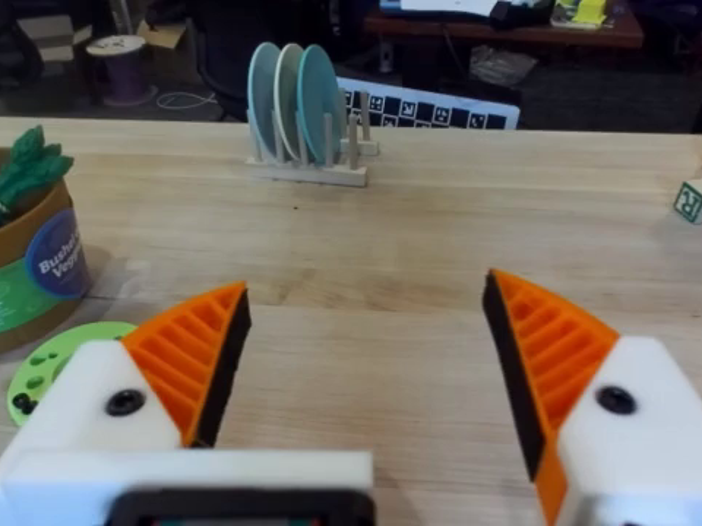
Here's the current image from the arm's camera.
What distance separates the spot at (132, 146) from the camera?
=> Approx. 61.8 cm.
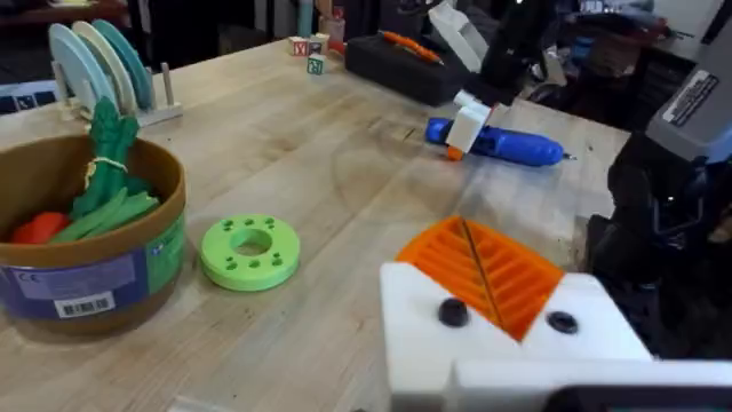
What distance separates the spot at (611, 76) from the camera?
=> Approx. 179.8 cm.
